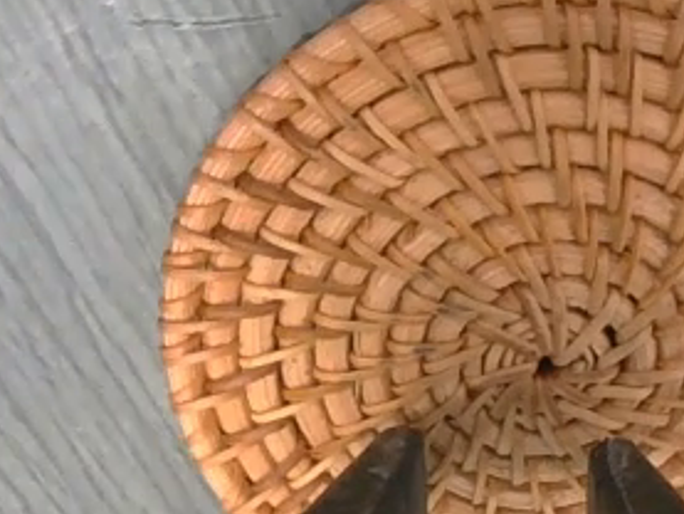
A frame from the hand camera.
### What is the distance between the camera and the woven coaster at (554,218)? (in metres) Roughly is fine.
The woven coaster at (554,218) sits about 0.14 metres away.

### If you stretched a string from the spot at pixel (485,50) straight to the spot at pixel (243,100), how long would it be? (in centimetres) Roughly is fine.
It's about 3 centimetres.

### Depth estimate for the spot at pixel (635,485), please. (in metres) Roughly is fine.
Its depth is about 0.11 metres.

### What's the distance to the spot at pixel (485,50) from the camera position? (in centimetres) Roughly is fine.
It's 13 centimetres away.

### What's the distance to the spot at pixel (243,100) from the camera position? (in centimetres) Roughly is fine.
Close to 14 centimetres.

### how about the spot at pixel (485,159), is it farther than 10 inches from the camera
no

